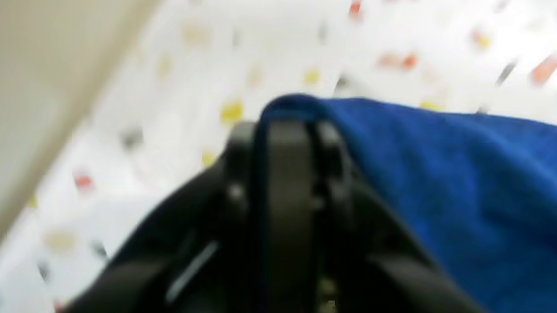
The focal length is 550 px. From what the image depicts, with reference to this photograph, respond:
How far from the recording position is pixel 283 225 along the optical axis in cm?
9.8

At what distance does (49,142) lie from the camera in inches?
9.13

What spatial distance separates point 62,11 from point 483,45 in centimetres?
19.4

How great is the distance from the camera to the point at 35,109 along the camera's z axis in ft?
0.778

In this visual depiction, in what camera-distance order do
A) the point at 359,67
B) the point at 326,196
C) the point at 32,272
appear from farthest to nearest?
the point at 359,67
the point at 32,272
the point at 326,196

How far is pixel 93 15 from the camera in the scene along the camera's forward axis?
9.85 inches

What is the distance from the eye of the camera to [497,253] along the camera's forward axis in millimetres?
209

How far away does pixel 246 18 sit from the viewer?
254mm

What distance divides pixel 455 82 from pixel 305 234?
0.183 metres

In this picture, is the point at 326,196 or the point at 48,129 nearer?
the point at 326,196

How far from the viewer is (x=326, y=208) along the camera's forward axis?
0.099m

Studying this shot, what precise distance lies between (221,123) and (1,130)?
0.093m

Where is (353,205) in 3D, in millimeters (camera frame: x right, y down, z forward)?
(13, 9, 97)

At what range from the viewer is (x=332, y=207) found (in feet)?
0.318

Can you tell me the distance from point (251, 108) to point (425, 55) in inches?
3.39

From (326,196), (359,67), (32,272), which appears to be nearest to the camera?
(326,196)

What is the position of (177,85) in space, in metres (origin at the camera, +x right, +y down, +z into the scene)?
(-0.044, -0.030, 0.241)

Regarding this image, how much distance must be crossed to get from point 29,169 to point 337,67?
0.141 metres

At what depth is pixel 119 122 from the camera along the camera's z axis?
0.233m

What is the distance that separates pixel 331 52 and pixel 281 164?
0.162m

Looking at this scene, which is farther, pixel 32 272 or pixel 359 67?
pixel 359 67

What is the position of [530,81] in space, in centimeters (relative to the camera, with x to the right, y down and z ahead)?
(11.7, -3.5, 26.0)
